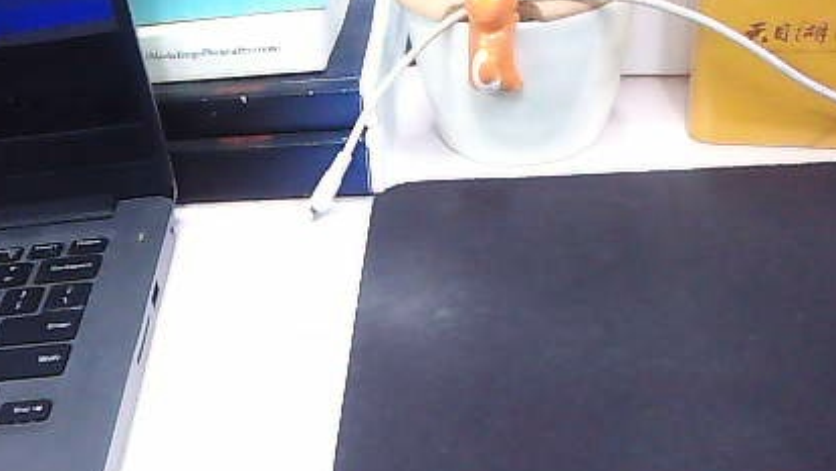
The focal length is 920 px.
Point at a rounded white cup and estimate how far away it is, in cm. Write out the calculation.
Location: (546, 120)
Edge pixels: (430, 102), (618, 76)
Apparent size = √((618 - 430)² + (102 - 76)²) = 190 px
True size ≈ 8.0 cm
Distance = focal length × true size / apparent size = 920 × 8.0 / 190 = 38.7 cm
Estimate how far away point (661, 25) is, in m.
0.44
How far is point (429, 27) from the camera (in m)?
0.38
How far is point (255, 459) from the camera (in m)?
0.29
